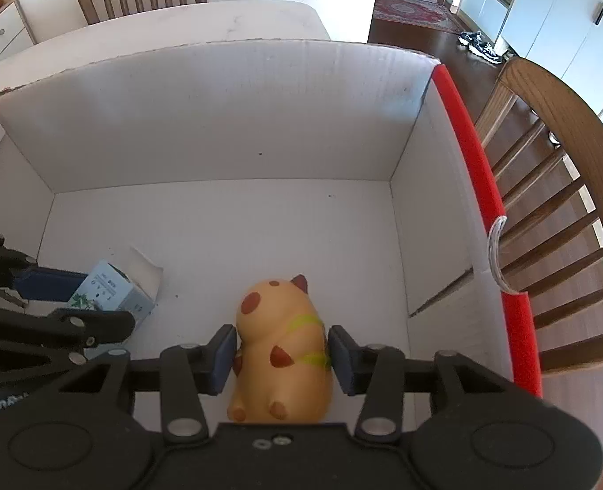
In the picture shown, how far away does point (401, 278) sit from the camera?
19.6 centimetres

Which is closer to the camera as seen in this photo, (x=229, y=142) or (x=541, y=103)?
(x=229, y=142)

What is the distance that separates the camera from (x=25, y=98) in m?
0.139

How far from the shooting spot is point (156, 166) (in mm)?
214

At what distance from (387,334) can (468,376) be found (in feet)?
0.341

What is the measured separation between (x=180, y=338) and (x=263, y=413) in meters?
0.082

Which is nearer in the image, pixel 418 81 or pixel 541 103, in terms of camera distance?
pixel 418 81

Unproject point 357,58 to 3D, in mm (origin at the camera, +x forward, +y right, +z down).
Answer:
(156, 32, -101)

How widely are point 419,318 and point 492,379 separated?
0.358ft

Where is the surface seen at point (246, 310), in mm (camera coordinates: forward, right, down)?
(135, -23, 27)

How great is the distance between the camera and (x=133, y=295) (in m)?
0.149

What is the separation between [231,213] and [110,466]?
0.177 m

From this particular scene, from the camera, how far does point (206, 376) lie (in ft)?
0.292

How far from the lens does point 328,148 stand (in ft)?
0.705

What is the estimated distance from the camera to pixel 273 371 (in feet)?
0.377

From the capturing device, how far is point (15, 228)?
0.156 meters

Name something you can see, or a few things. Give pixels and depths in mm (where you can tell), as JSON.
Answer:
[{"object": "yellow spotted animal toy", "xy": [280, 350], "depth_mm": 119}, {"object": "box", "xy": [457, 226]}, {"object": "carton", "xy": [114, 292], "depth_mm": 144}, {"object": "white table", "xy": [231, 24], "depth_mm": 321}]

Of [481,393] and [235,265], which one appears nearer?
[481,393]
